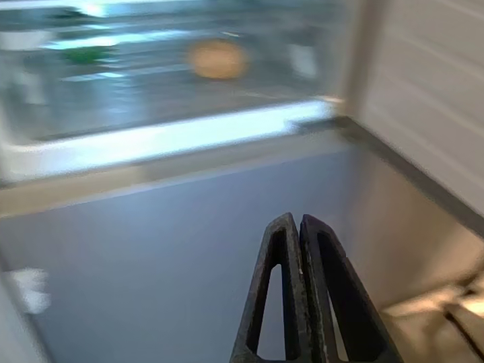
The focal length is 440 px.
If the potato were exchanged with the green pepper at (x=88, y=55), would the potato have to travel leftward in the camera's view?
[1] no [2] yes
2
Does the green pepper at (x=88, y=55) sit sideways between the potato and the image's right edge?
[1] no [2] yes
1
